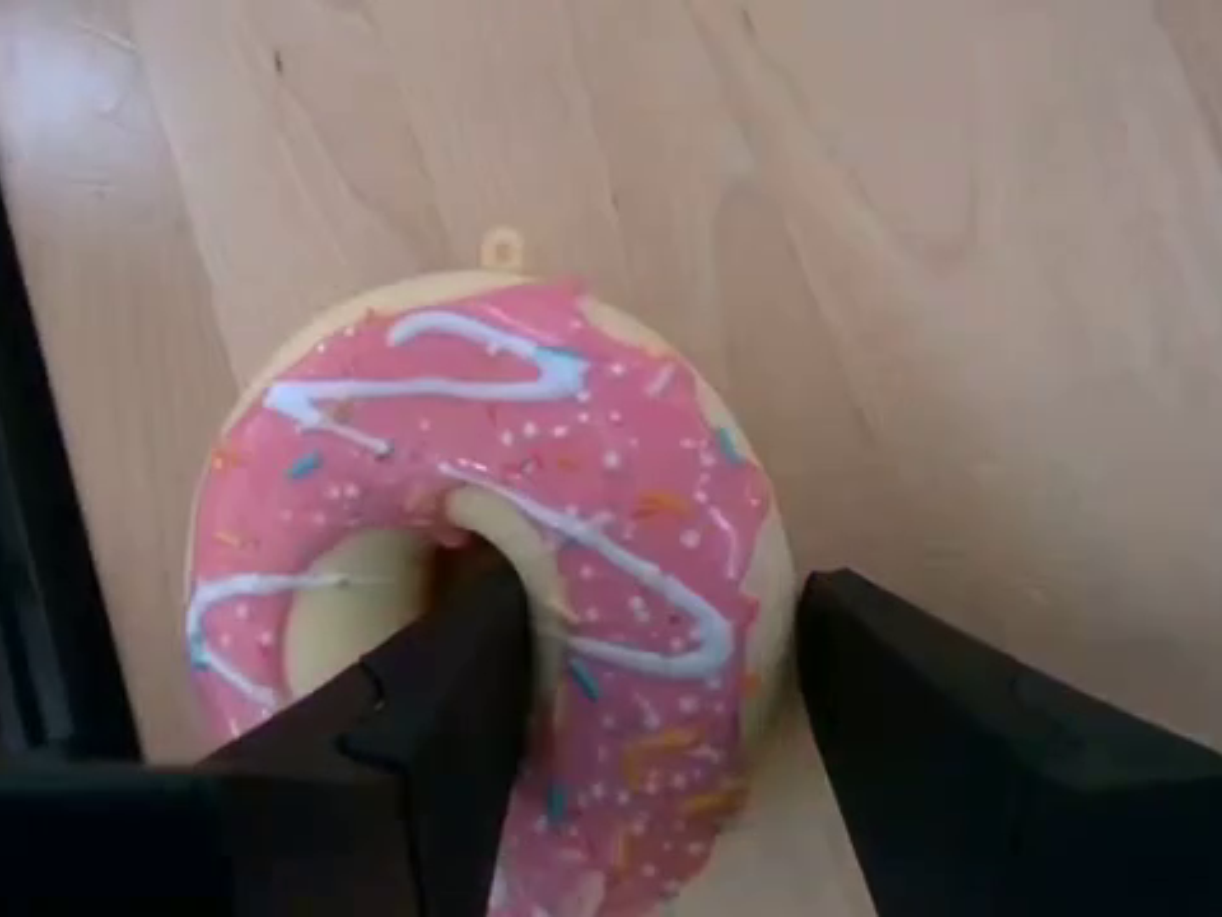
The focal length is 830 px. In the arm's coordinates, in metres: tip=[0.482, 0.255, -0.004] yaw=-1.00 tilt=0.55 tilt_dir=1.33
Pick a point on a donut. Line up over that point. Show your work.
Donut: at (477, 408)
Spot straight below the gripper: (676, 595)
Error right in the picture ≈ -0.015 m
Error up in the picture ≈ 0.023 m
Picture right, in the arm's axes = (cos(yaw), sin(yaw)) = (cos(-1.00), sin(-1.00)) = (0.540, -0.841)
Picture up, in the arm's axes = (-sin(yaw), cos(yaw)) = (0.841, 0.540)
Move = error right × picture right + error up × picture up = -0.015 × (0.540, -0.841) + 0.023 × (0.841, 0.540) = (0.011, 0.025) m
Goal = tip + move = (0.482, 0.255) + (0.011, 0.025) = (0.493, 0.280) m
Length of the move = √(0.011² + 0.025²) = 0.027 m
Lined up before the move (within 0.02 m)? 0.027 ≥ 0.02, so no
